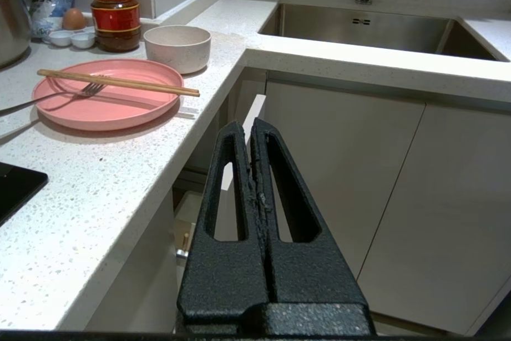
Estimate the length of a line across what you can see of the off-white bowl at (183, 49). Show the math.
Real size ≈ 10.4 cm
Opposite edges: (145, 49), (210, 49)
Apparent size = 210 - 145 = 65 px
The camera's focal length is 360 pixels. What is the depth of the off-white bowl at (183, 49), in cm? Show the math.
Depth = focal length * real size / apparent size = 360 * 10.4 / 65 = 57.6 cm
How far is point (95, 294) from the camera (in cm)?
28.2
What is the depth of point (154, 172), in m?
0.380
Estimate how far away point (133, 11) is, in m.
0.650
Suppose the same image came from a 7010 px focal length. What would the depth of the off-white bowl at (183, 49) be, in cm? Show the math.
Depth = focal length * real size / apparent size = 7010 * 10.4 / 65 = 1121.6 cm
